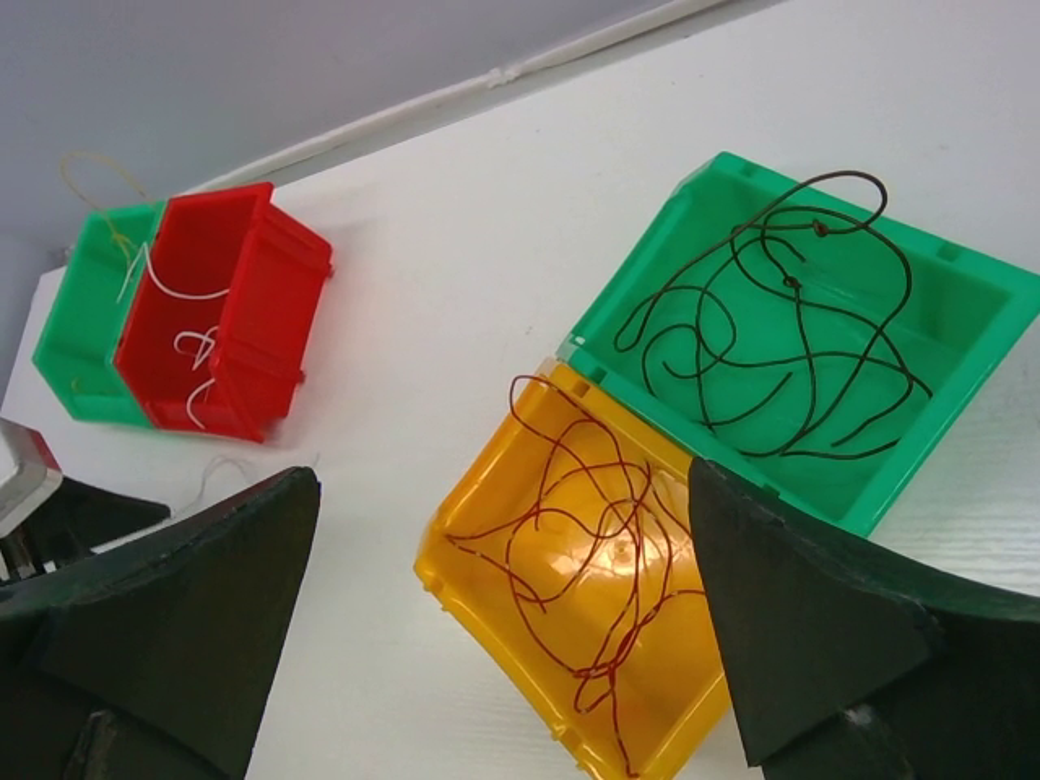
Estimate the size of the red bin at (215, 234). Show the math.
Physical span ≈ 19.2 cm
Edges: (189, 431), (267, 183)
Apparent span = √((267 − 189)² + (431 − 183)²) = 260 px
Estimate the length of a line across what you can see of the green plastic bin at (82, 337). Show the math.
Physical span ≈ 17.9 cm
Edges: (90, 420), (103, 214)
Apparent span = √((103 − 90)² + (420 − 214)²) = 206 px
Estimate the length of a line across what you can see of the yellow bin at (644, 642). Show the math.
Physical span ≈ 11.6 cm
Edges: (522, 690), (690, 459)
Apparent span = √((690 − 522)² + (690 − 459)²) = 286 px
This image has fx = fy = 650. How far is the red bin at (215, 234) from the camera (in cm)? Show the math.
Depth = focal length × physical span / apparent span = 650 × 19.2 / 260 = 48.0 cm
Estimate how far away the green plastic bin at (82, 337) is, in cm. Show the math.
Depth = focal length × physical span / apparent span = 650 × 17.9 / 206 = 56.5 cm
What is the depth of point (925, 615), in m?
0.062
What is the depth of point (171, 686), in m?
0.088
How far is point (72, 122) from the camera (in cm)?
57.8
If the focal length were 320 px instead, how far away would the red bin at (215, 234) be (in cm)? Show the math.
Depth = focal length × physical span / apparent span = 320 × 19.2 / 260 = 23.6 cm
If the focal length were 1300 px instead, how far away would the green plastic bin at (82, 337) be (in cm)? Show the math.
Depth = focal length × physical span / apparent span = 1300 × 17.9 / 206 = 113.0 cm
